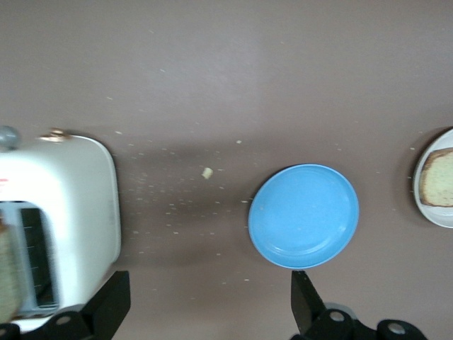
Input: Would the blue plate go between two walls 9 centimetres apart? Answer yes or no.
Output: No.
